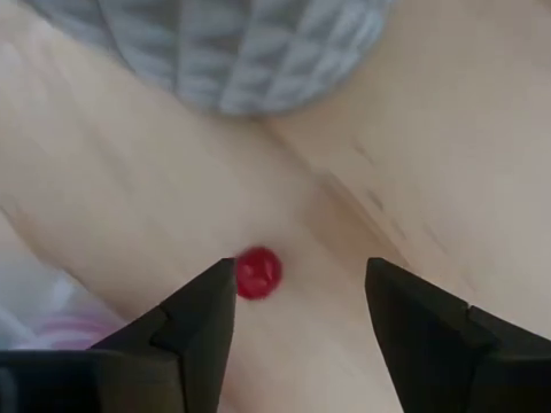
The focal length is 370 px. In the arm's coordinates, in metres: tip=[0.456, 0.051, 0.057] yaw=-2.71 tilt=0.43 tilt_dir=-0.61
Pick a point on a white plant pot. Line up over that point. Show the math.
White plant pot: pixel (217, 46)
Where the gripper would land: (327, 251)
Offset right in the image ≈ -0.022 m
Offset up in the image ≈ 0.061 m
Image right, in the arm's axes = (cos(yaw), sin(yaw)) = (cos(-2.71), sin(-2.71)) = (-0.908, -0.418)
Image up, in the arm's axes = (-sin(yaw), cos(yaw)) = (0.418, -0.908)
Move = offset right * image right + offset up * image up = -0.022 * (-0.908, -0.418) + 0.061 * (0.418, -0.908) = (0.045, -0.046) m
Target = tip + move = (0.456, 0.051) + (0.045, -0.046) = (0.501, 0.005) m
Length of the move = sqrt(0.045^2 + (-0.046)^2) = 0.064 m
Lined up to begin with (within 0.02 m)? 0.064 >= 0.02, so no
